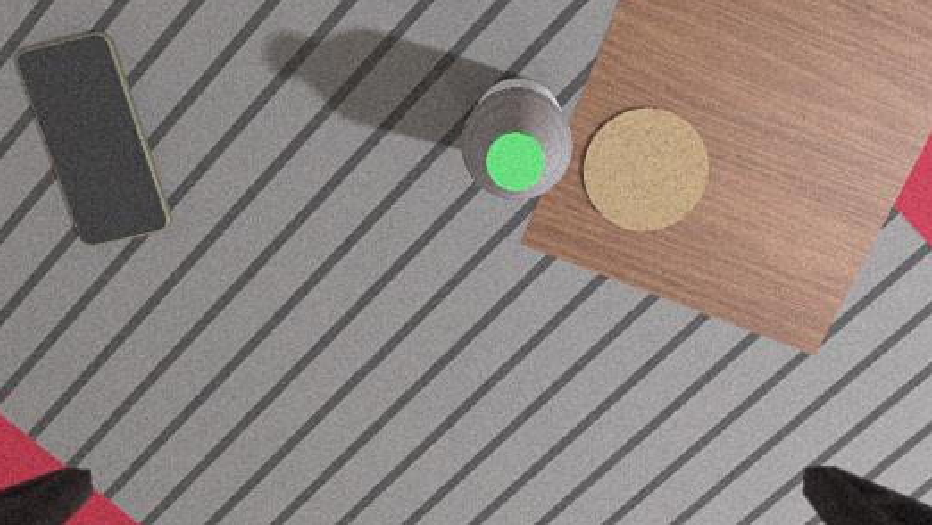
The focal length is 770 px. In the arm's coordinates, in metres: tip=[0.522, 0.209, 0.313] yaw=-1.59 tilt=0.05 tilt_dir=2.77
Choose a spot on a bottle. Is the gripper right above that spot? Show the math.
Bottle: at (516, 149)
Where the gripper would land: (501, 167)
Gap right in the picture ≈ 0.008 m
Gap up in the picture ≈ 0.010 m
Picture right, in the arm's axes = (cos(yaw), sin(yaw)) = (cos(-1.59), sin(-1.59)) = (-0.019, -1.000)
Picture up, in the arm's axes = (-sin(yaw), cos(yaw)) = (1.000, -0.019)
Move = gap right × picture right + gap up × picture up = 0.008 × (-0.019, -1.000) + 0.010 × (1.000, -0.019) = (0.010, -0.008) m
Target = tip + move = (0.522, 0.209) + (0.010, -0.008) = (0.532, 0.201) m
Length of the move = √(0.010² + (-0.008)²) = 0.013 m
Lined up (within 0.02 m)? 0.013 < 0.02, so yes
